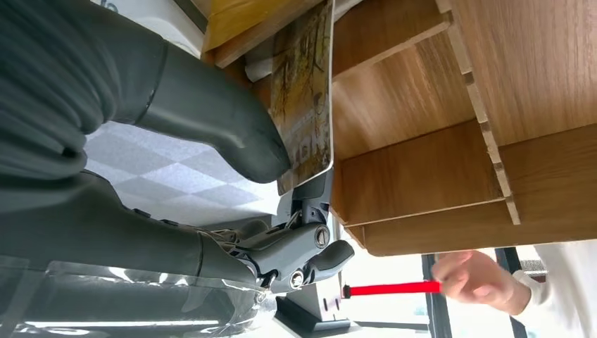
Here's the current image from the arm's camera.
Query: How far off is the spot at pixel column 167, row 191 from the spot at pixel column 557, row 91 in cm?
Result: ~301 cm
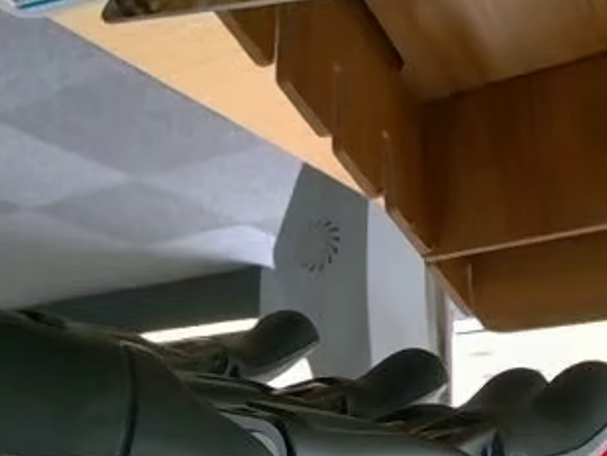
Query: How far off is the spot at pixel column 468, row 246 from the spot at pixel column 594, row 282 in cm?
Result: ~4 cm
